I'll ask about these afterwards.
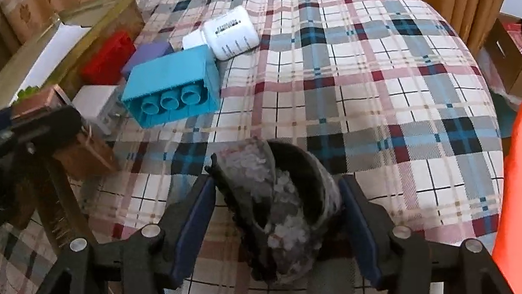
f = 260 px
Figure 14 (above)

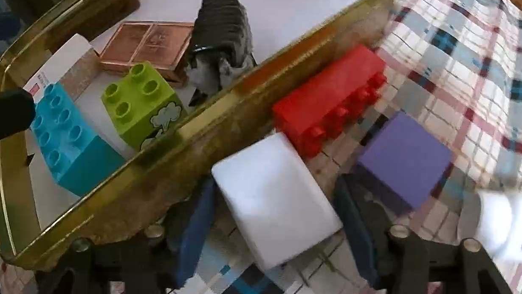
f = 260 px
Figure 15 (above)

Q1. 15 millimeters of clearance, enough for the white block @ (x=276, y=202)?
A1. no

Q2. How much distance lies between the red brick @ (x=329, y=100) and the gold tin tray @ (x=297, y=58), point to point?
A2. 24 millimeters

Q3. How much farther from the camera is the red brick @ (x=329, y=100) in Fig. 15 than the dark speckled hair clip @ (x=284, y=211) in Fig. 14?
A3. 21 millimeters

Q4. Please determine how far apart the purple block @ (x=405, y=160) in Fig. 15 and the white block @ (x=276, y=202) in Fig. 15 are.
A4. 62 millimeters

